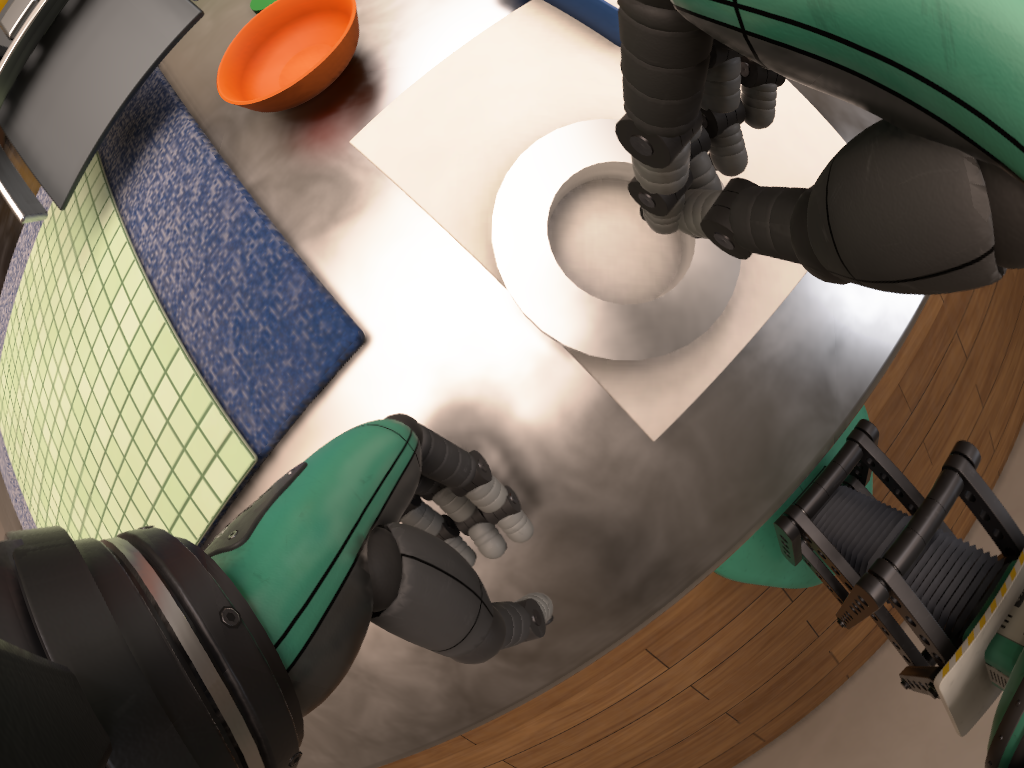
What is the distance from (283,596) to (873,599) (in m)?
0.591

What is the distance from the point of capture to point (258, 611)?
2.21 inches

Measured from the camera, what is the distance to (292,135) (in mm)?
221

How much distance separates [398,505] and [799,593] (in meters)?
1.485

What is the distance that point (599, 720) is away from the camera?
1076mm

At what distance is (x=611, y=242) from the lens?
21.0 centimetres

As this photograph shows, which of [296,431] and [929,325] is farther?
[929,325]

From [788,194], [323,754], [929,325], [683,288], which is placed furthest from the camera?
[929,325]

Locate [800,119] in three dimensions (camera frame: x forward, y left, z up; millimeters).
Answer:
(192, -197, 181)

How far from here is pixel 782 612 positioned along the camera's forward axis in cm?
101.3

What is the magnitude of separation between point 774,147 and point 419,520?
0.994 ft

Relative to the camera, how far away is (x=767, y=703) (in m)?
1.036

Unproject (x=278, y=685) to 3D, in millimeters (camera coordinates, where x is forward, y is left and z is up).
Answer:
(47, 38, -50)

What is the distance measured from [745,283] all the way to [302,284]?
25.5 cm

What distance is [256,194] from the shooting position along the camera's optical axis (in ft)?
0.737

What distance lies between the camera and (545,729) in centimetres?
109.0

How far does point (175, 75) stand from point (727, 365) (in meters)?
0.537

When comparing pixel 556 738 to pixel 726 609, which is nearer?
pixel 726 609

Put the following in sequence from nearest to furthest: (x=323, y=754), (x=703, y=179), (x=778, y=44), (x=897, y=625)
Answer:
(x=778, y=44) → (x=703, y=179) → (x=323, y=754) → (x=897, y=625)

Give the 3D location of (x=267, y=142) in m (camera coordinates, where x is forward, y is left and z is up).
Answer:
(0.222, 0.174, 0.172)

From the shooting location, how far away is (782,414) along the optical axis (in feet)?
0.696

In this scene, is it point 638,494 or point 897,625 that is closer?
point 638,494

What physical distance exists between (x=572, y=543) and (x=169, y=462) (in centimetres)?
28.5
